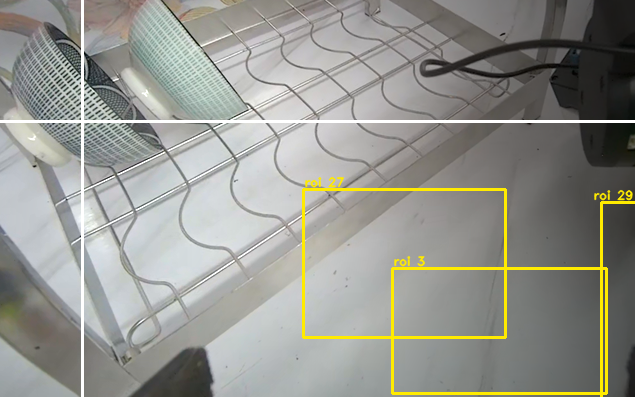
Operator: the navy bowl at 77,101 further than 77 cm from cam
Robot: No
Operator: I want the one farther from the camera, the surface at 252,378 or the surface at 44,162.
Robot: surface at 44,162
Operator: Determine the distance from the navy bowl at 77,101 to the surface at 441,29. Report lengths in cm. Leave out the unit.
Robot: 33.2
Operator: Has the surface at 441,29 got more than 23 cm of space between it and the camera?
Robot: Yes
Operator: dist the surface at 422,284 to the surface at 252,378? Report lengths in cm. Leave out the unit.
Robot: 12.5
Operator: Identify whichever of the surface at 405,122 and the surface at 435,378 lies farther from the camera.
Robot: surface at 405,122
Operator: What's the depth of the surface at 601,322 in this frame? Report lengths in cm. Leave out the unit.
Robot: 28.5
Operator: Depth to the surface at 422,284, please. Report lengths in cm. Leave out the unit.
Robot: 32.7
